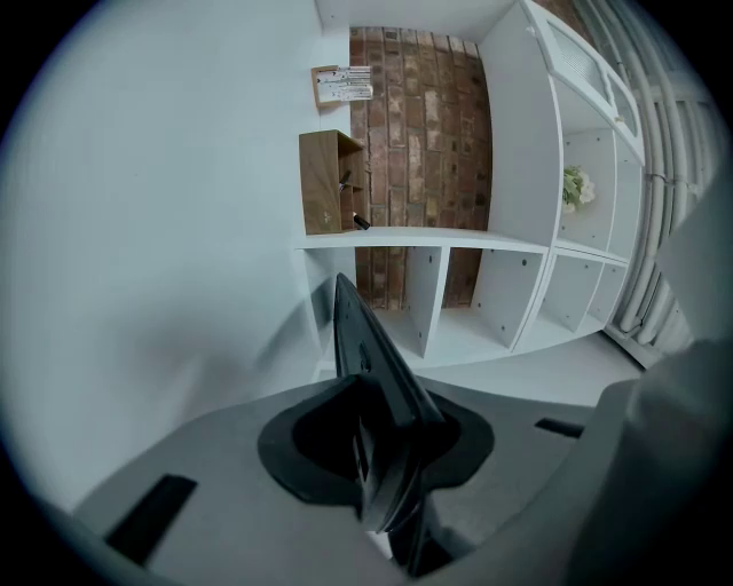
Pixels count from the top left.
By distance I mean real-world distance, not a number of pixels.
Point (408, 250) and point (410, 356) are 36.1 cm apart.
The estimated depth of point (288, 354) from the camera is 25.1 cm.
Point (410, 356) and point (250, 371) differ in depth, and the closer of them is point (250, 371).
The distance of point (465, 300) from point (403, 155) is about 59.4 cm.
The nearer to the camera, of point (465, 300) and point (285, 185), is point (285, 185).
Looking through the camera, point (408, 250) is about 58.8 cm away.
In camera coordinates, point (403, 155) has a depth of 45.8 cm.
